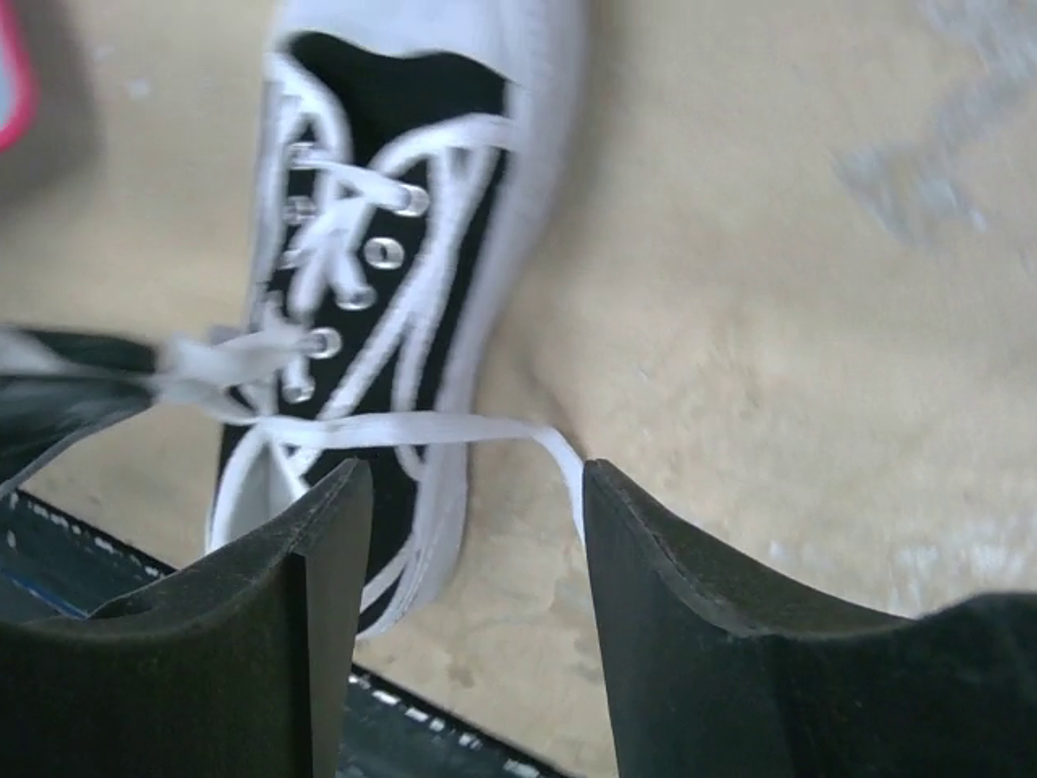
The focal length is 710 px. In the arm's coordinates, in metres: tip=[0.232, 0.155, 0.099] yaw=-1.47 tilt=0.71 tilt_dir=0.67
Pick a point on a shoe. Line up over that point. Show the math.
Shoe: pixel (420, 89)
Spot straight below the gripper: (600, 366)
Offset right in the image ≈ -0.039 m
Offset up in the image ≈ 0.081 m
Image right, in the arm's axes = (cos(yaw), sin(yaw)) = (cos(-1.47), sin(-1.47)) = (0.101, -0.995)
Image up, in the arm's axes = (-sin(yaw), cos(yaw)) = (0.995, 0.101)
Move = offset right * image right + offset up * image up = -0.039 * (0.101, -0.995) + 0.081 * (0.995, 0.101) = (0.077, 0.047) m
New position = tip + move = (0.232, 0.155) + (0.077, 0.047) = (0.309, 0.202) m
Length of the move = sqrt(0.077^2 + 0.047^2) = 0.090 m
Lined up before moving (within 0.02 m)? 0.090 >= 0.02, so no
